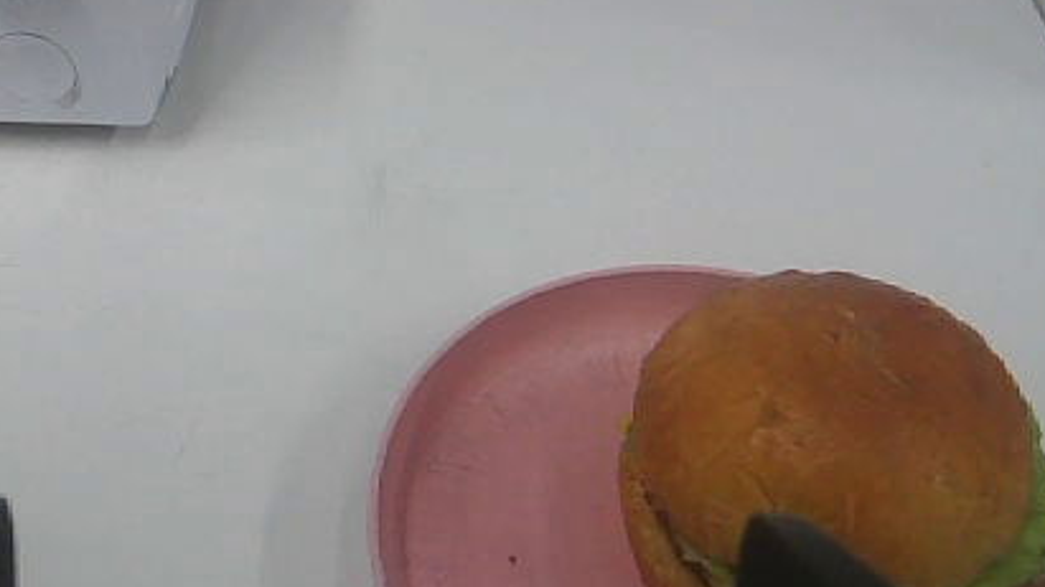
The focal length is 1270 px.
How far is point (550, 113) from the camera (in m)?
0.550
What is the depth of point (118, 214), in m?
0.514
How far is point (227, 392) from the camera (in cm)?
44.8
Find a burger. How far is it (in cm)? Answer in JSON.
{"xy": [832, 425], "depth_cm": 31.2}
